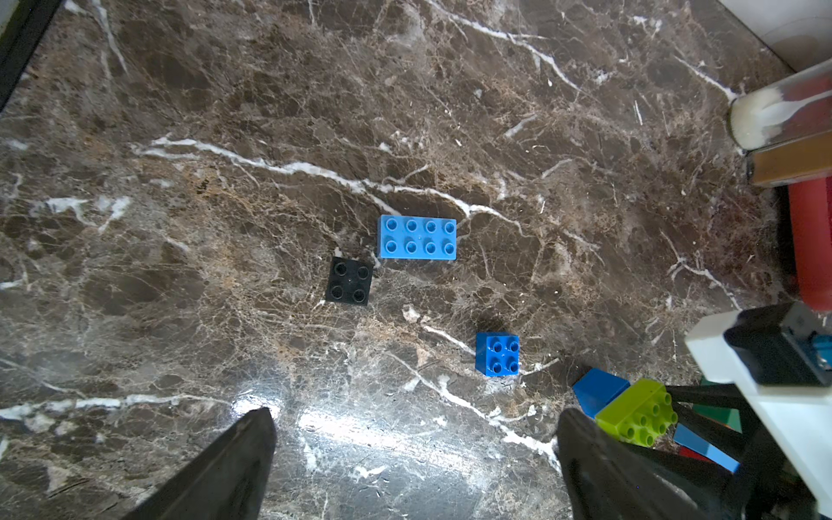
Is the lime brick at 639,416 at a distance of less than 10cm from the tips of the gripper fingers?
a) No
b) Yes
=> a)
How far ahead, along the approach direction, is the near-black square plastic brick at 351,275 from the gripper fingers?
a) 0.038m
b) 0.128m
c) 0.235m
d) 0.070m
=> b)
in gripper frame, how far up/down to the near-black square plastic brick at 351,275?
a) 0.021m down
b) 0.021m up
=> a)
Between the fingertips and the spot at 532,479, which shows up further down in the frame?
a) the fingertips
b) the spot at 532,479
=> b)
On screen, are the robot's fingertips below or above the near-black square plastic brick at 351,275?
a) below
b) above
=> a)
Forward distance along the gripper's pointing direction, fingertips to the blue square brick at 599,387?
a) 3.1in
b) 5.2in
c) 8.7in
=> b)
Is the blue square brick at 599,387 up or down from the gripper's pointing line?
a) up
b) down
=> b)
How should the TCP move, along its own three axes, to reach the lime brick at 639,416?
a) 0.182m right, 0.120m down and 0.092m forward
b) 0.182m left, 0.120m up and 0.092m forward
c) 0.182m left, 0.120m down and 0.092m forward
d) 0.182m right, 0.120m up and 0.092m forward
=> a)
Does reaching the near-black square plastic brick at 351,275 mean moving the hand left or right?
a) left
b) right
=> a)
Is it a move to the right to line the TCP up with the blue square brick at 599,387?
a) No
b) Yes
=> b)
